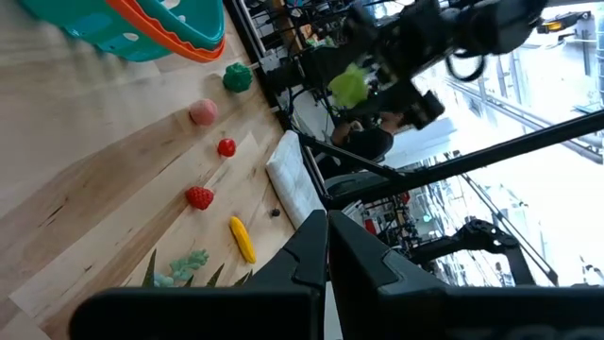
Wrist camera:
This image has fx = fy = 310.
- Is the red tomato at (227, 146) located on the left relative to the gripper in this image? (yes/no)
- Yes
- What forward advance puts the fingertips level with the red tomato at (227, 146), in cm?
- 31.1 cm
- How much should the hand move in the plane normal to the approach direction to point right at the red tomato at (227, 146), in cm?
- Left: 11.6 cm and down: 5.5 cm
